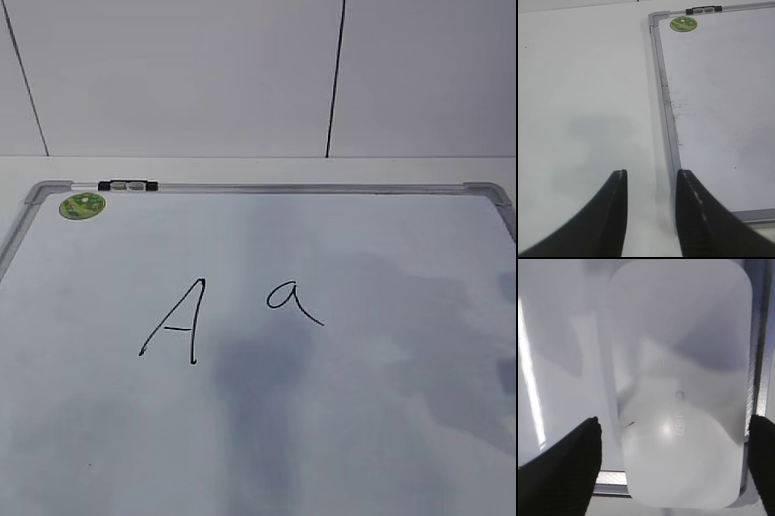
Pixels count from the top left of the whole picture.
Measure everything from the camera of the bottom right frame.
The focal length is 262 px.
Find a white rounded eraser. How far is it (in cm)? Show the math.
Location: (680, 382)
Edge pixels: (615, 384), (747, 384)
Span in pixels = 747 − 615 = 132 px
Actual span ≈ 6.1 cm
Depth = focal length × actual span ÷ span in pixels = 262 × 6.1 ÷ 132 = 12.1 cm
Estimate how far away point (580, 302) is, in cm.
14.5
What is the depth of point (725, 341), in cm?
11.7
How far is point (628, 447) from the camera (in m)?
0.14
